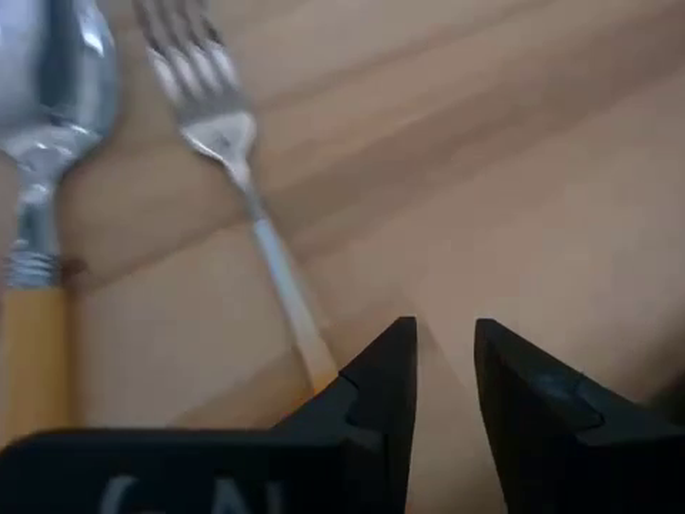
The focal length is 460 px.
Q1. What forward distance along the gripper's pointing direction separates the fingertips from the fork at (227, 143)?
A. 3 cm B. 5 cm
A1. B

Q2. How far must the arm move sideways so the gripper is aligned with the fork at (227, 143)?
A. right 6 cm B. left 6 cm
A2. B

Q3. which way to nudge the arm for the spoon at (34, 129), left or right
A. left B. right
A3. A

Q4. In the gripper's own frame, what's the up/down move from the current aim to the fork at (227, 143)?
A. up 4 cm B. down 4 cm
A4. A

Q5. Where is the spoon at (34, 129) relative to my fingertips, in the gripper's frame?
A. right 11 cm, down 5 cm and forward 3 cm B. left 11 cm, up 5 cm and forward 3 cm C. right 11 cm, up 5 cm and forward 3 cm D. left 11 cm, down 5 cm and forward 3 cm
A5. B

